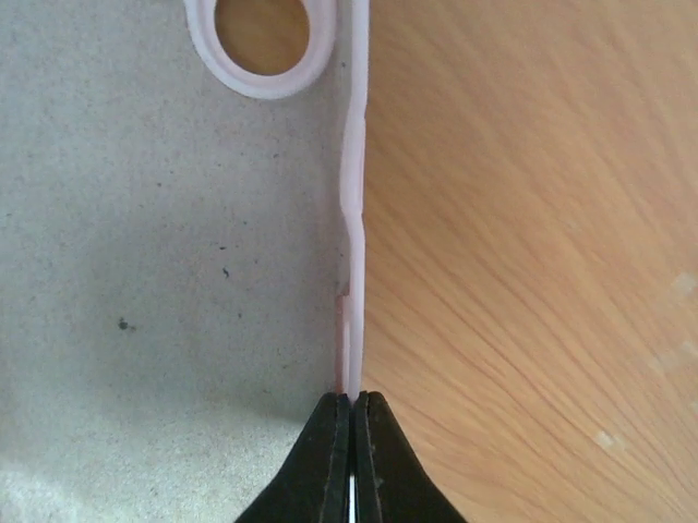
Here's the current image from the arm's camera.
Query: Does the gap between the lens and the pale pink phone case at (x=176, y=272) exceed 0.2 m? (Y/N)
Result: N
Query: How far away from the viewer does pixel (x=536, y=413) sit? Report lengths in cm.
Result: It's about 14.0 cm away.
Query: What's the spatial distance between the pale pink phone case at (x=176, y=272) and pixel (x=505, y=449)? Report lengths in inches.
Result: Somewhere around 4.7 in.
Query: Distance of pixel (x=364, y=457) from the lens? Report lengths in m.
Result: About 0.069 m.
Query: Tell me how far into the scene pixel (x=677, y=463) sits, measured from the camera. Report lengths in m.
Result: Depth: 0.184 m.
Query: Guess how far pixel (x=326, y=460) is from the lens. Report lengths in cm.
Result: Estimated at 6.4 cm.
